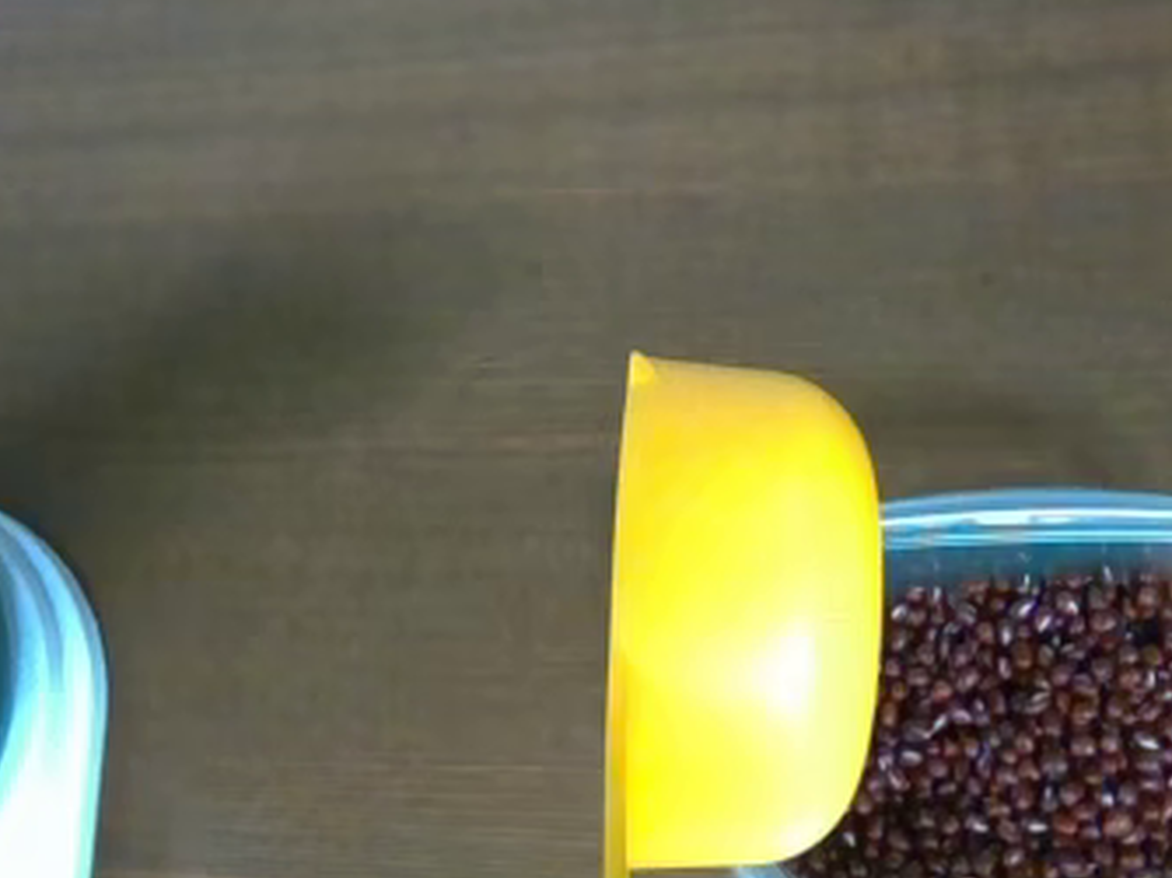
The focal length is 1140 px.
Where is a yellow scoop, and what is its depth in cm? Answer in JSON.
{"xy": [743, 599], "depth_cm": 10.0}
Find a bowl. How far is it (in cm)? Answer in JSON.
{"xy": [1009, 529], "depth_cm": 29.8}
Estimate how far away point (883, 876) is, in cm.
30.6
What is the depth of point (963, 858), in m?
0.300
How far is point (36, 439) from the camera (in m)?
0.402
